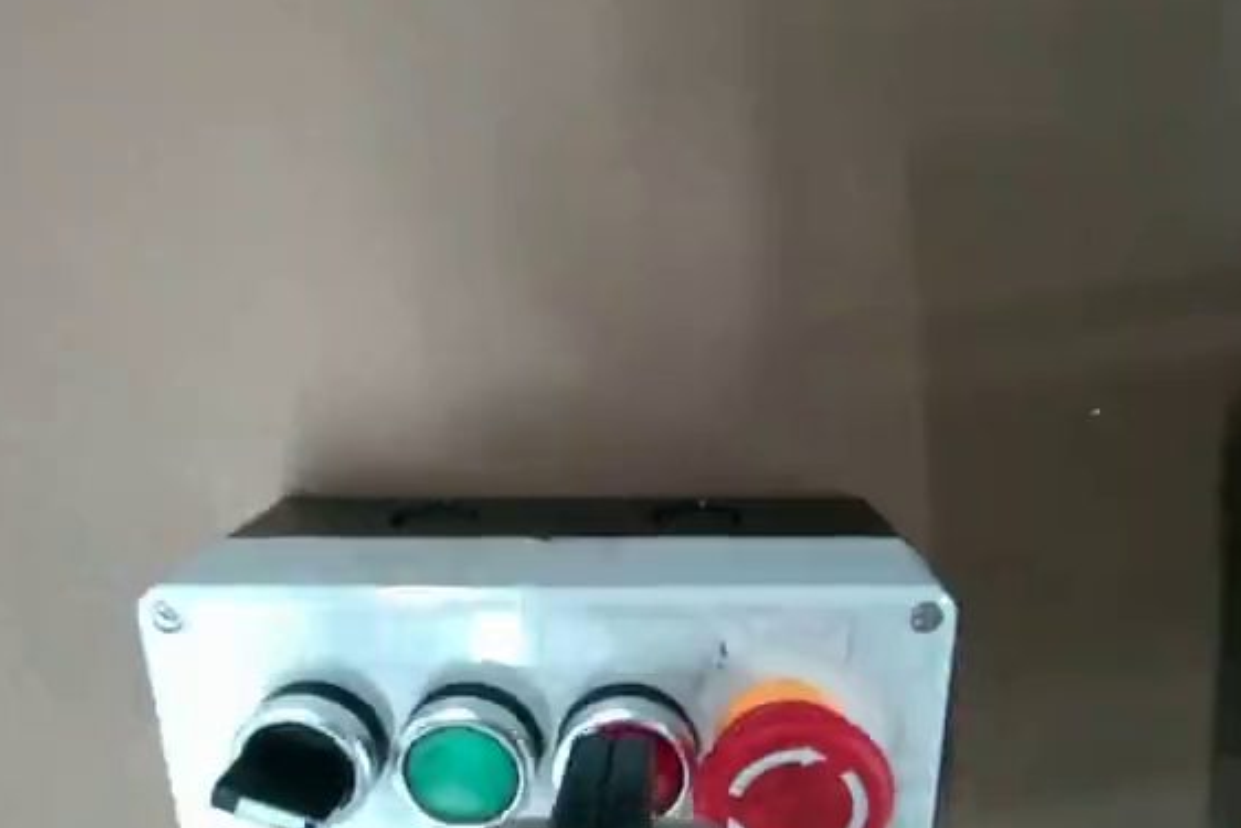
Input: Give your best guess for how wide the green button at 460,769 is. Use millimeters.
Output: ~23 mm
